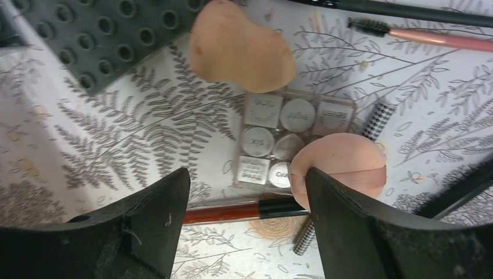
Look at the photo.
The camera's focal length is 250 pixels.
1. distance from fingertips to the thin checkered tube seen at (377,120)? Tell me briefly.
My estimate: 8.4 centimeters.
2. Is the peach egg-shaped sponge seen at (347,160) to your left, gripper-wise?
no
3. What's the approach-axis offset to the square compact seen at (289,138) from the fingertips? Tell me briefly.
1.8 centimeters ahead.
4. how far to the red-handled brush seen at (244,210) from the fingertips
Tell me briefly.
4.5 centimeters.
5. Which side of the fingers is the square compact seen at (289,138) on, and how far over? Answer in a sentence.
My estimate is 2.5 centimeters right.
6. What's the distance to the pink-handled spoolie wand seen at (424,36) from the camera position? Tell me briefly.
13.1 centimeters or so.
7. Which way is the dark grey studded plate seen at (104,35) from the gripper, left or right? Tell me briefly.
Left, I think.
